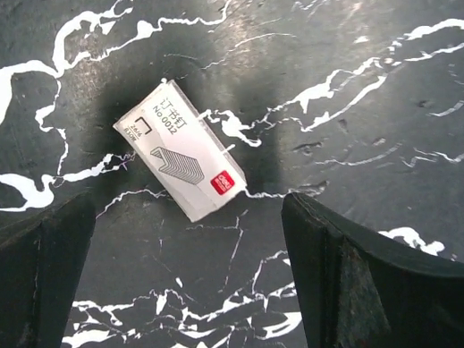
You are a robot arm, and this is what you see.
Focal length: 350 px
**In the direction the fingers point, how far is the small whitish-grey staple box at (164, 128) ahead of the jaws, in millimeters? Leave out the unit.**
16

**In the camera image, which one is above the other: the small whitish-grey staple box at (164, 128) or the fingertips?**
the small whitish-grey staple box at (164, 128)

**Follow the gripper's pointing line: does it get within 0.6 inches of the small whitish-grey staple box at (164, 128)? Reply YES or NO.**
NO

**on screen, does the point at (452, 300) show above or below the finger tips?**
below

